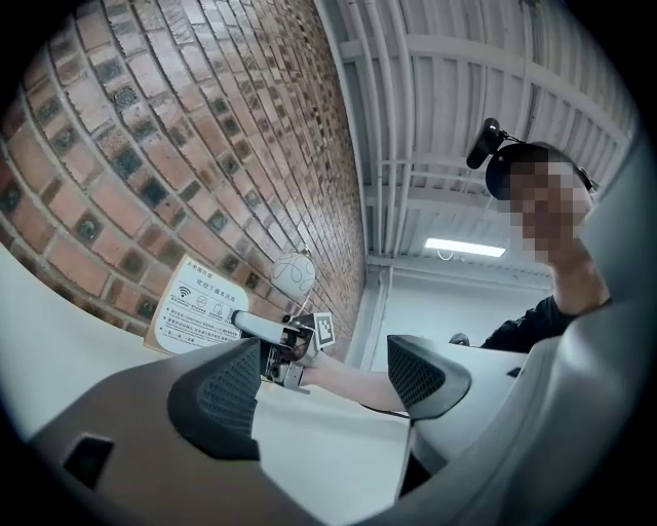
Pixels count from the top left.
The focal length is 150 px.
Find the distance between the spot at <375, 173> and the camera. (in meters) 1.91
Work out which of the spot at <365, 272> and the card stand at pixel <197, 316> is closer to the camera. card stand at pixel <197, 316>
farther from camera: the spot at <452, 308> or the spot at <397, 228>? spot at <452, 308>
How far back from the lens is the spot at <321, 212>? (in meters) 0.84
What depth does the camera see the spot at <340, 152> at? (in meters) 0.96
Compute the depth of the spot at <424, 285> in camera coordinates. (in meters) 2.81
